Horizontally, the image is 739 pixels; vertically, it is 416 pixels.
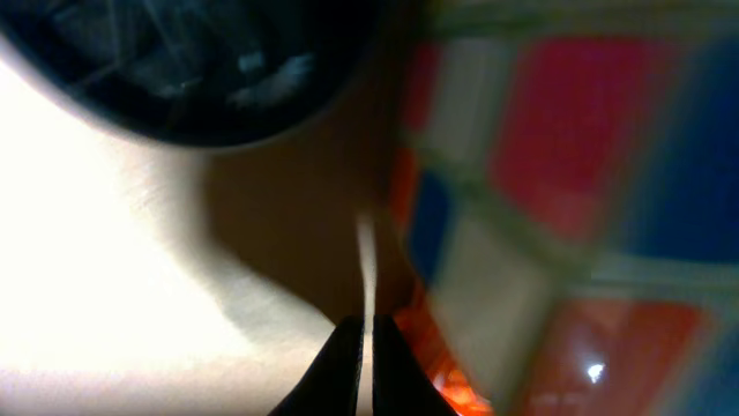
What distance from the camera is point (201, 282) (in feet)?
0.292

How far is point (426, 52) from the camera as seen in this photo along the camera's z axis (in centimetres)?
7.4

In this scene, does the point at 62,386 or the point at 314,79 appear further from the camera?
the point at 62,386

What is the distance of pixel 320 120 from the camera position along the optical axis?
0.078m

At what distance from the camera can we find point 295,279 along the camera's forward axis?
0.304 ft

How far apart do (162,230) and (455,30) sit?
0.075 meters

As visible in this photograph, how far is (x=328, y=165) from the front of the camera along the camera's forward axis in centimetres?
8.2

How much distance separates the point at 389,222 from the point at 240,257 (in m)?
0.036

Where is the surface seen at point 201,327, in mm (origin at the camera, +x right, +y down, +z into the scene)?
(-42, 31, 95)

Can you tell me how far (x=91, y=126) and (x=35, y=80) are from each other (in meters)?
0.011

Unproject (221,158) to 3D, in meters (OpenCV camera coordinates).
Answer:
(-0.030, -0.010, 0.078)

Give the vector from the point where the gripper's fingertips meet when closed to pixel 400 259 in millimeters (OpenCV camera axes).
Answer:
(9, -21, 0)

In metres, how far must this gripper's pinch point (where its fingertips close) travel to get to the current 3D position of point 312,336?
0.016

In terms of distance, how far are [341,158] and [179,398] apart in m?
0.082

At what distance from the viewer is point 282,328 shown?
0.099 metres

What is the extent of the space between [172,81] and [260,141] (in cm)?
1.9

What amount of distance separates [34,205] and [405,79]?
80 mm

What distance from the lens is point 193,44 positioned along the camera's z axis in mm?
67

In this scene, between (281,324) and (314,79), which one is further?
(281,324)

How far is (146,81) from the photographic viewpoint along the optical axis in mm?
68

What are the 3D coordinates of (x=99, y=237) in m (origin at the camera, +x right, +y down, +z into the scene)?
(-0.058, 0.007, 0.081)

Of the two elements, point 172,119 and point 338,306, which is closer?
point 172,119

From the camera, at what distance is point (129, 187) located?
0.077 meters
